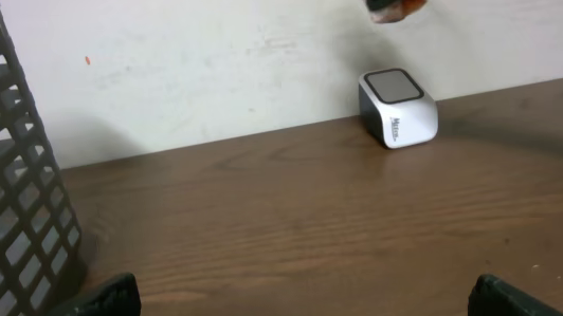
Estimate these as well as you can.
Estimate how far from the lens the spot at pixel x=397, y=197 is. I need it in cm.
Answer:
I'd say 41.1 cm.
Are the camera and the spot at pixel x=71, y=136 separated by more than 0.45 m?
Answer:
yes
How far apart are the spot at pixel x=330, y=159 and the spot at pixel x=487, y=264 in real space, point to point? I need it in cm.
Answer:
It comes to 26.4 cm.
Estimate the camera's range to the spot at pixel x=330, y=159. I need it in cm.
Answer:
I'd say 51.8 cm.
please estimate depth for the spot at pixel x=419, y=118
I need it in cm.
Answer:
The camera is 49.4 cm from the spot at pixel x=419, y=118.
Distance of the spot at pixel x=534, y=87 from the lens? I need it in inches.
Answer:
It's about 25.3 in away.
